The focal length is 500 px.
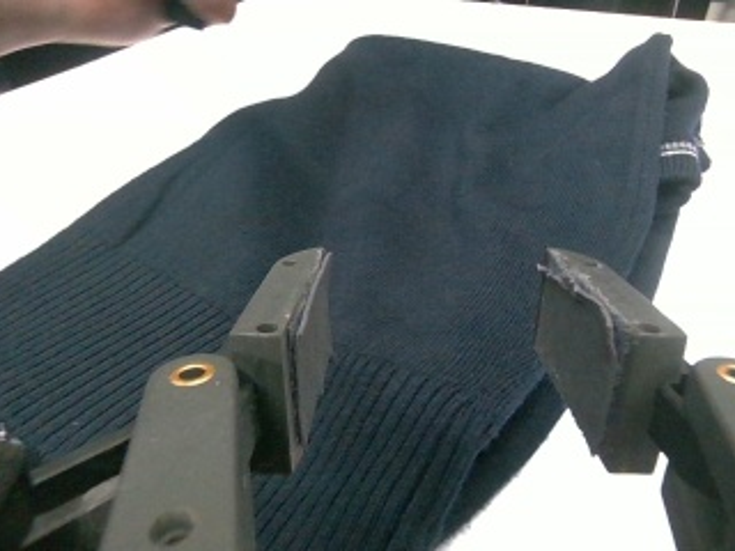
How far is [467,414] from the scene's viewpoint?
0.455 ft

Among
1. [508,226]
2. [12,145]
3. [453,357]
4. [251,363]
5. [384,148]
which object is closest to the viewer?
[251,363]

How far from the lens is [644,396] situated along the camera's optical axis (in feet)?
0.234

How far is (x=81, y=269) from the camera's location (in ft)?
0.652

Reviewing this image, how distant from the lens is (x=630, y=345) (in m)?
0.070

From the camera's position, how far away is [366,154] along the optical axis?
0.862 ft

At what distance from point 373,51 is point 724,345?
0.271m

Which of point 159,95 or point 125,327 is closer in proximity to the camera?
point 125,327

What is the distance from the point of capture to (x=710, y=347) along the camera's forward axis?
6.78 inches

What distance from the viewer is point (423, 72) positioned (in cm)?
31.4

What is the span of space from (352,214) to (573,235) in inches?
3.79

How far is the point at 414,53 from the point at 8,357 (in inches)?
10.91

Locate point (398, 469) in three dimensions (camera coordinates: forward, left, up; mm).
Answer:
(124, -8, -48)

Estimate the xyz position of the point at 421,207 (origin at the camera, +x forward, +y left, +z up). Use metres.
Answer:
(0.232, -0.025, 0.032)

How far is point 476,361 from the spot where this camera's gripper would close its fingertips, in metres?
0.059

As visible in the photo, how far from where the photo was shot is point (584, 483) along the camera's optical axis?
143 mm

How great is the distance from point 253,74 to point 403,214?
258 millimetres

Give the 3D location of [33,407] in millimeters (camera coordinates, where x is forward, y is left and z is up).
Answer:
(146, 95, -38)

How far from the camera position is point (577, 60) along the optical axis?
377 millimetres

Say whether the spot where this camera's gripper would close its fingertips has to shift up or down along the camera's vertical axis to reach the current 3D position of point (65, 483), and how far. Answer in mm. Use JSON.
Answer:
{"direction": "down", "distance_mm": 20}

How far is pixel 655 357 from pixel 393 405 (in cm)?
8.5

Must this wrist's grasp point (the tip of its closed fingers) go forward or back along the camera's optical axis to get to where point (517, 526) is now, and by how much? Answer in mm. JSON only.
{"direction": "forward", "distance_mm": 26}

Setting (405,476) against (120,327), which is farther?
(120,327)

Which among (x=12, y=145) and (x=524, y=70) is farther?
(x=12, y=145)

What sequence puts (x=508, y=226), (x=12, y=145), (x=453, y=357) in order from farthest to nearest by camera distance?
1. (x=12, y=145)
2. (x=508, y=226)
3. (x=453, y=357)

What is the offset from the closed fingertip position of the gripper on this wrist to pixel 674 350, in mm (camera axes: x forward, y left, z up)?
(-43, -29, -4)

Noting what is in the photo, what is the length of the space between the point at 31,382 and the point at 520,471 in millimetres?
153
